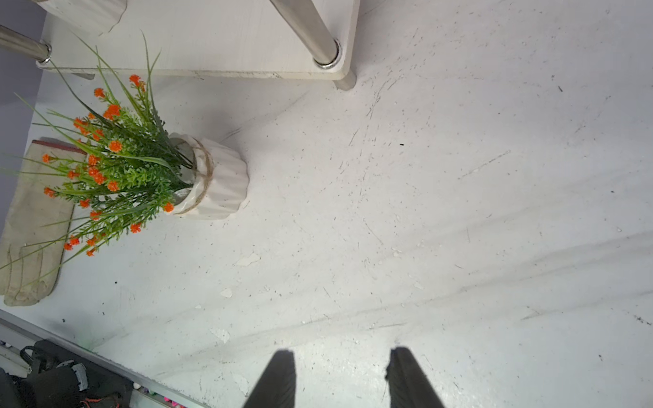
Now find how far the glove near x=27, y=230 is from the loose orange plant near x=143, y=169. No need to be exact.

422 mm

Along the viewing direction, how far away is the glove near x=27, y=230? No need to be exact.

544 mm

What depth would a depth sensor at the camera report for the loose orange plant near x=143, y=169? No need to be exact.

282 mm

Estimate the distance between the camera and the point at x=281, y=279. No need to be exact.

388 mm

